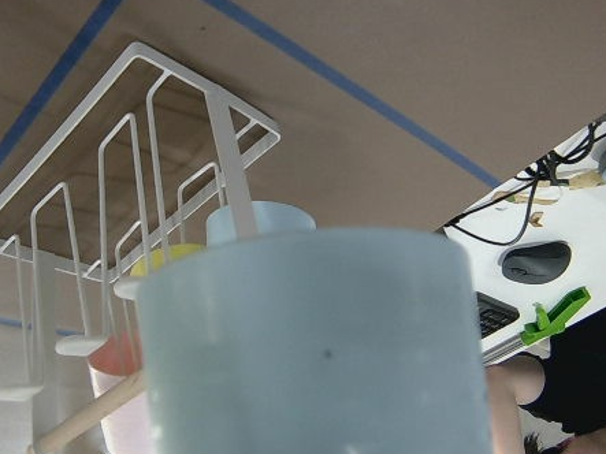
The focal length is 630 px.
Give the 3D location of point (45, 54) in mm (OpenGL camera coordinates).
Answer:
(-159, 107, -382)

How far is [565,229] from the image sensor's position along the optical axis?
923 millimetres

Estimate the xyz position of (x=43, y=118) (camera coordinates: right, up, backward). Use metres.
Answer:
(-0.177, 0.074, -0.421)

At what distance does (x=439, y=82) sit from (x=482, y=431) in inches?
16.29

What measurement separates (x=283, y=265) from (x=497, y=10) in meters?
0.411

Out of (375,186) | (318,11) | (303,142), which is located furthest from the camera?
(375,186)

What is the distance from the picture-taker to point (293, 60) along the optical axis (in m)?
0.433

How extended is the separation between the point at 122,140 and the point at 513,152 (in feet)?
1.122

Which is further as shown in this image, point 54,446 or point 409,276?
point 54,446

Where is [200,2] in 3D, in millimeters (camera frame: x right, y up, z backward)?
(-62, 137, -379)

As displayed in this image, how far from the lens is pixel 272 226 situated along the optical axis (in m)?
0.402

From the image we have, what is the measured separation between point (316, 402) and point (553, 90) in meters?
0.501

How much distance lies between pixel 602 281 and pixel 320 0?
88.7cm

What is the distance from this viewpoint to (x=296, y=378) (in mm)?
81

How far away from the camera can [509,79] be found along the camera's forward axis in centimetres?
49.8

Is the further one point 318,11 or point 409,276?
point 318,11

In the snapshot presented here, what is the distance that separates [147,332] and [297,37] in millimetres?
348

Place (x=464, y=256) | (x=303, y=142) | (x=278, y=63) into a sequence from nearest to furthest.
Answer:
1. (x=464, y=256)
2. (x=278, y=63)
3. (x=303, y=142)

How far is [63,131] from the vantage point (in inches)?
16.81

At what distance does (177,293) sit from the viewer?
0.307 feet

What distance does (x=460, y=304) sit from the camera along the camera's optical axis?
0.322 feet

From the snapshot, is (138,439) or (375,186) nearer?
(138,439)

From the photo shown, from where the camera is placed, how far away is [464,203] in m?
0.622
